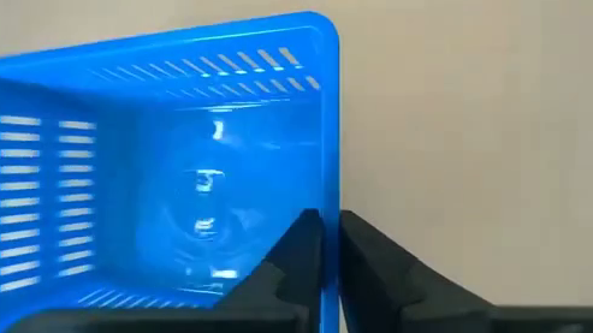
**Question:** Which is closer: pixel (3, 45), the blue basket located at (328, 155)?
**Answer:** blue basket located at (328, 155)

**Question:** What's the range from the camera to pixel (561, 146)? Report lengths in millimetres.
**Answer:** 226

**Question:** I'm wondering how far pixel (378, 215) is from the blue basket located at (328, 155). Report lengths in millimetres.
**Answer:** 125

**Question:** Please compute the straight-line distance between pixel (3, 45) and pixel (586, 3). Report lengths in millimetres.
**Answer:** 350

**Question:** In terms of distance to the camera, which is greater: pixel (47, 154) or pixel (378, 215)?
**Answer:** pixel (378, 215)

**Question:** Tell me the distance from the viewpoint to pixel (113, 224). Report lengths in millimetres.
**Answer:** 212

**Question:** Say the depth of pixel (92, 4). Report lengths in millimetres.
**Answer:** 227

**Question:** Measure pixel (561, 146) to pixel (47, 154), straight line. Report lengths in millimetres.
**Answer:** 277

